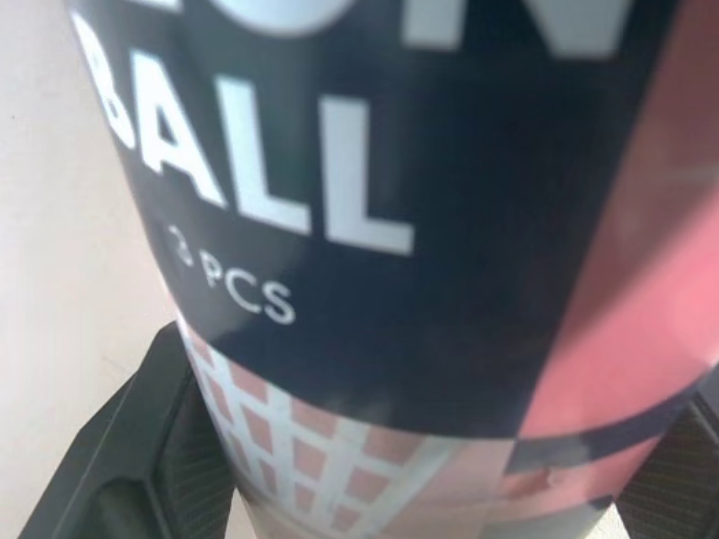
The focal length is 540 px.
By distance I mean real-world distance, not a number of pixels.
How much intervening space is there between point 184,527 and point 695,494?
5.8 cm

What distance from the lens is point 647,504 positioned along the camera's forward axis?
0.218ft

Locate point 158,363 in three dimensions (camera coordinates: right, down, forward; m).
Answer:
(-0.025, 0.012, 0.066)

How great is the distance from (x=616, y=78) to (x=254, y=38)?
0.077 ft

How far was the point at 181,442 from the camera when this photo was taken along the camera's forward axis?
0.195ft

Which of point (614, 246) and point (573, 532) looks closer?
point (614, 246)

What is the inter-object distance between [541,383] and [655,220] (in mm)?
18

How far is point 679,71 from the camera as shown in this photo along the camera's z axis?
0.110ft

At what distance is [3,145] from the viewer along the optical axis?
0.128 meters

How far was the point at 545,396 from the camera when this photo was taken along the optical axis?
0.168 feet

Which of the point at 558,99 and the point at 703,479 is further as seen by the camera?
the point at 703,479

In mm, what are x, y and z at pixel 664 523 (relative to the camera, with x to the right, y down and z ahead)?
(37, 31, 63)

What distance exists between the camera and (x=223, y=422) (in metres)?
0.060

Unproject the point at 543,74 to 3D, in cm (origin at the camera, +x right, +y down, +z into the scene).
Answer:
(1.1, -1.2, 3.3)

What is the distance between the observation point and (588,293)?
0.044 metres

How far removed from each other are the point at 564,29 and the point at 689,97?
10 mm

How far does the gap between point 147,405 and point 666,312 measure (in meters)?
0.055

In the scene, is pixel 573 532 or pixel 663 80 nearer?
pixel 663 80

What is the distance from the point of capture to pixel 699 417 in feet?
0.196

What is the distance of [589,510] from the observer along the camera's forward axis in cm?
6.2

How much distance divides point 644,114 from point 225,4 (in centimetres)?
2.8
